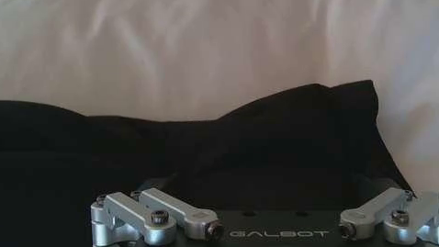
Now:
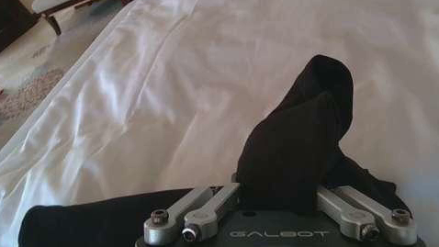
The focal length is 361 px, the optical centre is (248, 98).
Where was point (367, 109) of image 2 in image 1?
[223, 12]
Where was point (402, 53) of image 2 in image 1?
out of view
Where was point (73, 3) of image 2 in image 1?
out of view
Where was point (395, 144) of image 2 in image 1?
[247, 55]
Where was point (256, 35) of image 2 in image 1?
out of view
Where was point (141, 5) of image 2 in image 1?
out of view
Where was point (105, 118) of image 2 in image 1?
out of view
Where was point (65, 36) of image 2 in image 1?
out of view
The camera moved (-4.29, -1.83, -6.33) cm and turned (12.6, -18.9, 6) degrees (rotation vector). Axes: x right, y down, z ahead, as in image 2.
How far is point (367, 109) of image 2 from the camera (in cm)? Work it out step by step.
Same point in image 1: (223, 12)
Lens distortion: small
Corrected for the turn = (223, 12) rotated by (-12.6, 18.9, -6) degrees = (339, 89)
Shift in x = 339 - 367 = -28 px
Pixels from centre = 339 - 248 = 91 px
Depth = (focal length * move right - pixels from centre * move ahead) / shift = (361 * (-4.29) - 91 * (-6.33)) / (-28) = (-1548.69 - (-576.03)) / (-28) = -972.66 / (-28) = 34.7 cm
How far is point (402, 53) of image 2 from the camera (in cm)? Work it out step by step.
Same point in image 1: out of view, so can't triangulate
Estimated depth: about 38.8 cm
